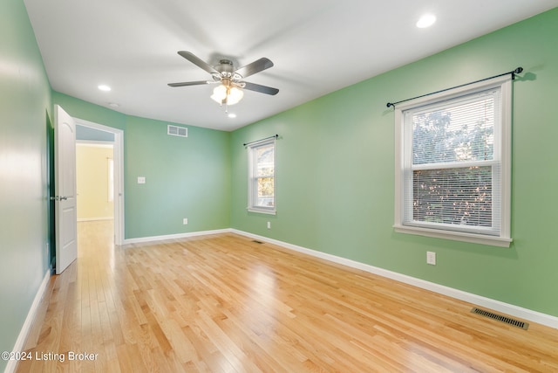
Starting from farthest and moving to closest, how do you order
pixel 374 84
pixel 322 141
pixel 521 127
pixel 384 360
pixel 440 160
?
pixel 322 141
pixel 374 84
pixel 440 160
pixel 521 127
pixel 384 360

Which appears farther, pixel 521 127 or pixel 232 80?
pixel 232 80

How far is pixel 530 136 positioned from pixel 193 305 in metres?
3.31

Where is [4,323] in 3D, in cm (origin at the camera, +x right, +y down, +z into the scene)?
(-159, 79, 140)

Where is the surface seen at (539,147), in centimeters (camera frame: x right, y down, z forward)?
(215, -32, 200)

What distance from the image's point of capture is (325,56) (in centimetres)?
262

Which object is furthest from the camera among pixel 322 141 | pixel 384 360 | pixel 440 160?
pixel 322 141

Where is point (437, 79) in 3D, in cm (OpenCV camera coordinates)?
(168, -113, 257)

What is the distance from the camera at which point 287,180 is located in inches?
177

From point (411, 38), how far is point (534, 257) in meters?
2.19

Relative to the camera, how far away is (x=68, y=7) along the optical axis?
191cm

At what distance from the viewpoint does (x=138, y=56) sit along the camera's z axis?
8.53ft

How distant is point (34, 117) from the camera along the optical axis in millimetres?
2332

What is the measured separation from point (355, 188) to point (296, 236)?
1490mm

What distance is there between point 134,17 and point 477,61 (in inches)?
122

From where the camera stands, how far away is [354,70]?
9.69 ft

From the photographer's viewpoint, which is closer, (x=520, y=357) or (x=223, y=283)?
(x=520, y=357)

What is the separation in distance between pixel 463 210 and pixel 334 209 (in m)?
1.58

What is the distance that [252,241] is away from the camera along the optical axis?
16.3 feet

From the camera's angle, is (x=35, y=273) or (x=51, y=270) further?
(x=51, y=270)

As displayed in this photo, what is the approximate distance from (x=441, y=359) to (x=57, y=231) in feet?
13.9

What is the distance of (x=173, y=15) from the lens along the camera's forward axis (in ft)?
6.52

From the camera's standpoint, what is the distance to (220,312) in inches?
85.2
